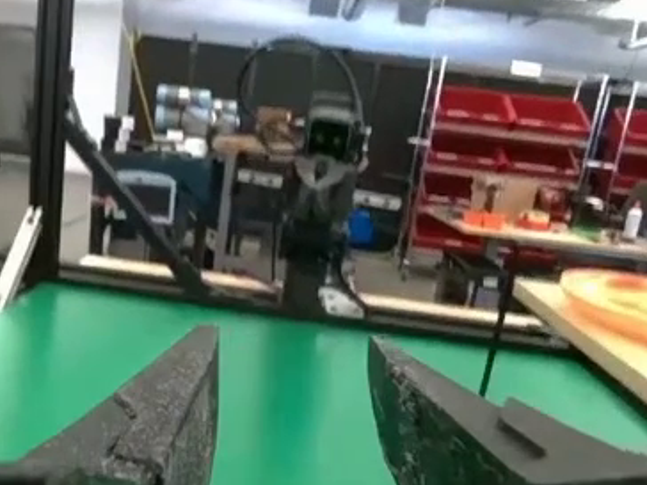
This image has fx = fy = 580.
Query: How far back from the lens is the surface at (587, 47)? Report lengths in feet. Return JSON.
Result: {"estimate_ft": 15.7}
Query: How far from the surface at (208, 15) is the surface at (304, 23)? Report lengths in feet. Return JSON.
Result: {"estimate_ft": 2.6}
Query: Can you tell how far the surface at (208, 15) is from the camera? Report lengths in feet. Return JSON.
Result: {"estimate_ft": 15.5}
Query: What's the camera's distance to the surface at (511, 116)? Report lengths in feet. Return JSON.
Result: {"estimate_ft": 13.3}
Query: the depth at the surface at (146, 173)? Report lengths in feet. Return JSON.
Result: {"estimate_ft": 8.4}
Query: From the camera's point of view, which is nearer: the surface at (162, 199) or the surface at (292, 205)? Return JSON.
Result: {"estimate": "surface at (292, 205)"}
